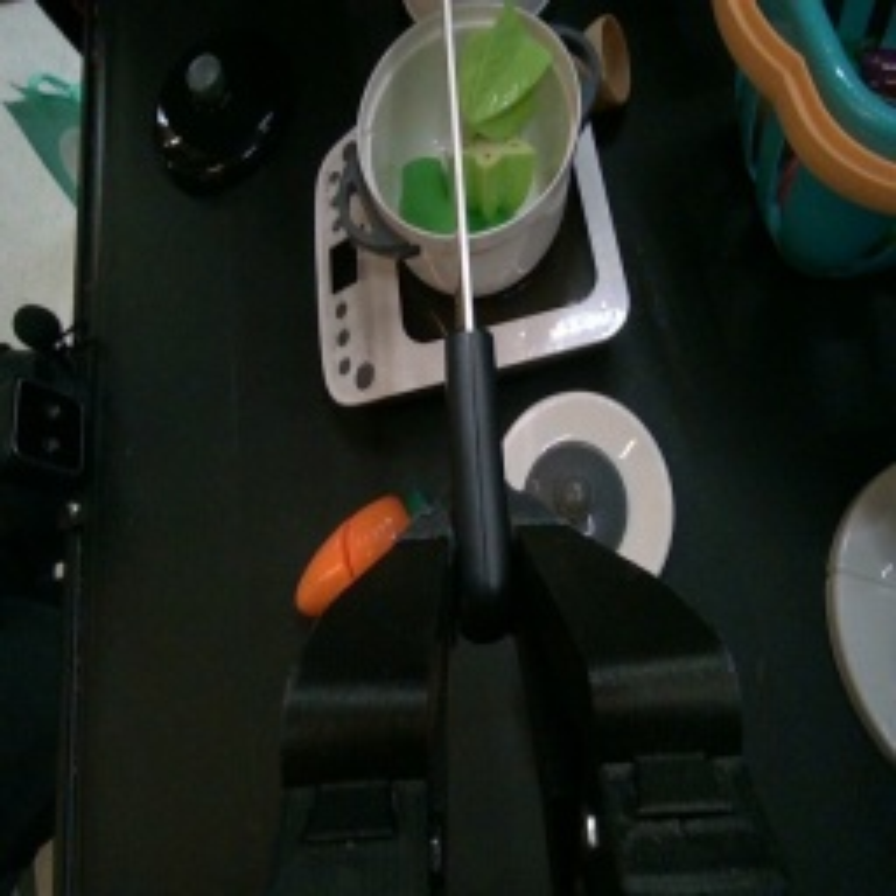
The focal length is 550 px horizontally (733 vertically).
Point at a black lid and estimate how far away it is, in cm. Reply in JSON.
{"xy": [211, 127], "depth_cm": 52.5}
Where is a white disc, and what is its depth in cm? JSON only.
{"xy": [586, 463], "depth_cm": 36.7}
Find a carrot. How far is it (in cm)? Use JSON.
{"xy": [358, 554], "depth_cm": 35.2}
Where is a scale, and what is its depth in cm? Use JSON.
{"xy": [579, 309], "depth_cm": 37.2}
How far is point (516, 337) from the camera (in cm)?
37.4
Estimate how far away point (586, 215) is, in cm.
39.3
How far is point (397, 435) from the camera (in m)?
0.415
